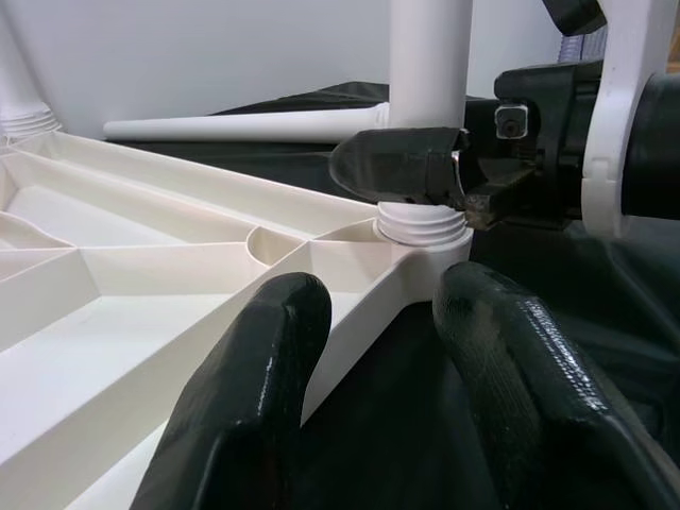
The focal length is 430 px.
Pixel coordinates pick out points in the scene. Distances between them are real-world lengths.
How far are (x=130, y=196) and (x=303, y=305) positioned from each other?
0.949ft

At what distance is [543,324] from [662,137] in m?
0.087

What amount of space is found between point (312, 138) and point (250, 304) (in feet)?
1.380

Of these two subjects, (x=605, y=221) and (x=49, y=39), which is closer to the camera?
(x=605, y=221)

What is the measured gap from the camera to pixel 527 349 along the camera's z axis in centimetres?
6.4

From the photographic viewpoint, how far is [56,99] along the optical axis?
493mm

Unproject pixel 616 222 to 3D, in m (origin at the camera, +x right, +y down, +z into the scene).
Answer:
(0.087, -0.010, 0.131)

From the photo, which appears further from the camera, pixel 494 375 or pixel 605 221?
pixel 605 221

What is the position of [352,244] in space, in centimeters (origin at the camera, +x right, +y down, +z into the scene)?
(0.5, -0.4, 20.6)

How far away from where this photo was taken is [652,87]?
120 mm

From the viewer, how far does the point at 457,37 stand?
5.96 inches

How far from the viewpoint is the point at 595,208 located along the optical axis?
13.0 centimetres

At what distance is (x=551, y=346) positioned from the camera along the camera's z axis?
0.062 metres

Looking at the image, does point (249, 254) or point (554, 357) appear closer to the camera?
point (554, 357)

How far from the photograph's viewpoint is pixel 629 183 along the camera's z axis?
4.85 inches

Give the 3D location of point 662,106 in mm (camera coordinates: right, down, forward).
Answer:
(90, -41, 117)

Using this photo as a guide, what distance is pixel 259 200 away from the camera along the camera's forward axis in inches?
10.68

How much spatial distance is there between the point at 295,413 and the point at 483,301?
0.039m

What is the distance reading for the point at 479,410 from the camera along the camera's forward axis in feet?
0.241

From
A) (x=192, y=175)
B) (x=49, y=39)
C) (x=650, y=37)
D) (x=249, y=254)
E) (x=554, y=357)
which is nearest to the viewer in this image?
(x=554, y=357)

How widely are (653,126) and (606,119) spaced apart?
0.48 inches

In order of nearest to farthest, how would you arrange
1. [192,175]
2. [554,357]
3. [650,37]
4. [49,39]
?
[554,357], [650,37], [192,175], [49,39]
